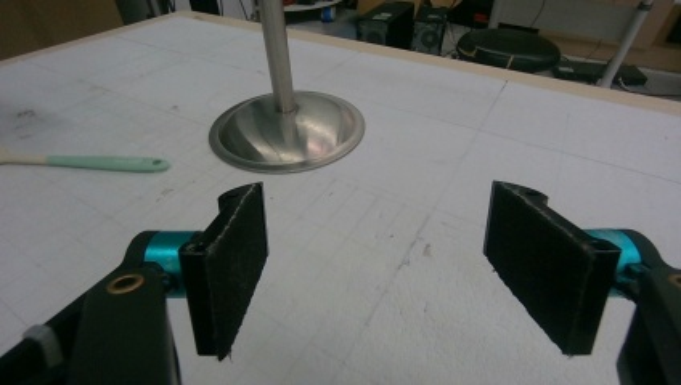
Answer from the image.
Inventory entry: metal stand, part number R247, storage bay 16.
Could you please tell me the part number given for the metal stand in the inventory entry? The part number given for the metal stand is R247.
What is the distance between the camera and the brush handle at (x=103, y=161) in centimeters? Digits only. 29.2
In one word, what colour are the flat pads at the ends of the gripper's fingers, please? Black
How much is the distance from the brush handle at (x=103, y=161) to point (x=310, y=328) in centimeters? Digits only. 23.4
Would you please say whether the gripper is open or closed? It is open.
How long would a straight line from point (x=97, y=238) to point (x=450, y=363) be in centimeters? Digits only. 23.3
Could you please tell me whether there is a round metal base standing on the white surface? Yes, there is.
